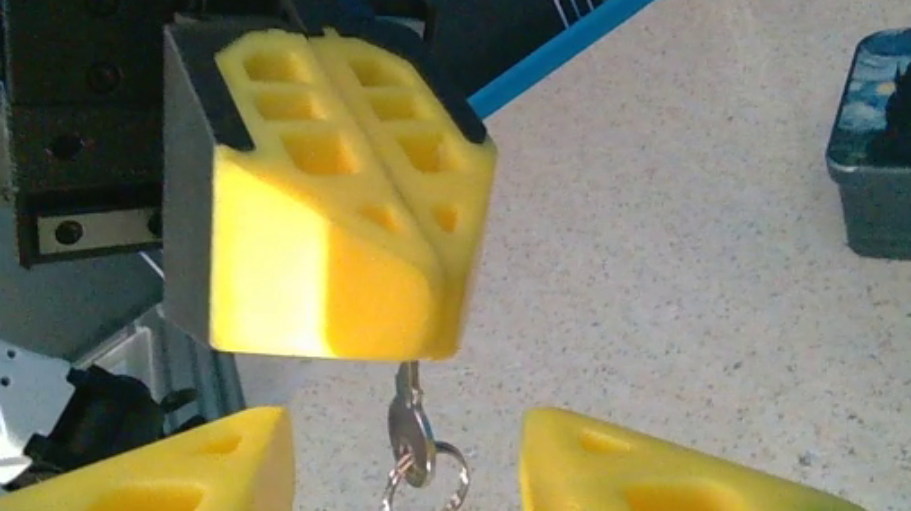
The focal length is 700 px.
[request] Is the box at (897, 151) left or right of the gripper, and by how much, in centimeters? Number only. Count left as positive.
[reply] -26.2
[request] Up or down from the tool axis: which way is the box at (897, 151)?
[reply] down
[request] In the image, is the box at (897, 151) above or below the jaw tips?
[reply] Above
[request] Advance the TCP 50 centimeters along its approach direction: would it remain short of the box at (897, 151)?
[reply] No
